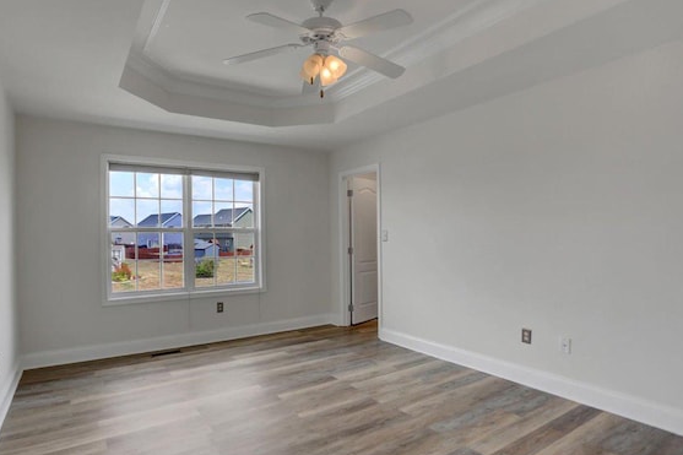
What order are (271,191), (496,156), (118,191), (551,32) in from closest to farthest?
(551,32), (496,156), (118,191), (271,191)

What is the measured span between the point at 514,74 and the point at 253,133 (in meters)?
2.72

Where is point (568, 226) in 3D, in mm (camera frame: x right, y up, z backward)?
(1682, 6, -3159)

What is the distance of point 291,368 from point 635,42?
351 cm

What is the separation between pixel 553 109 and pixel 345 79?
1785 mm

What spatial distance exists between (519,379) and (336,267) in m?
2.76

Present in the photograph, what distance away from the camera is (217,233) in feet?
16.1

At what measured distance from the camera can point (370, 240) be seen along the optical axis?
5760 millimetres

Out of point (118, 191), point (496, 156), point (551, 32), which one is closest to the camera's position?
point (551, 32)

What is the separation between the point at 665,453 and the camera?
7.65 ft

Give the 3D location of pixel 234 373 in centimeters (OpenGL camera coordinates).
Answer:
(-95, -130, -365)

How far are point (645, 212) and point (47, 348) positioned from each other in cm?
504

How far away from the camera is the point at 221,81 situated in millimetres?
3916

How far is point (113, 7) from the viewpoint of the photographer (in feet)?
7.14

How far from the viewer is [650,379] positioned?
2.70m

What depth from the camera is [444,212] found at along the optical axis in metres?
4.11

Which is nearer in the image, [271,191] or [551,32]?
[551,32]

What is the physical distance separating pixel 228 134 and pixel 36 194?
1.95 meters

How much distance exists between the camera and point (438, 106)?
3.80m

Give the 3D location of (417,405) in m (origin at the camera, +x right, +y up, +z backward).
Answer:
(0.54, -1.28, -2.98)

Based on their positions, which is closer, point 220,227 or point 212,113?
point 212,113

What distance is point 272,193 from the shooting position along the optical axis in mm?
5242

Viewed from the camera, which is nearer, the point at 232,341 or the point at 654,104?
the point at 654,104
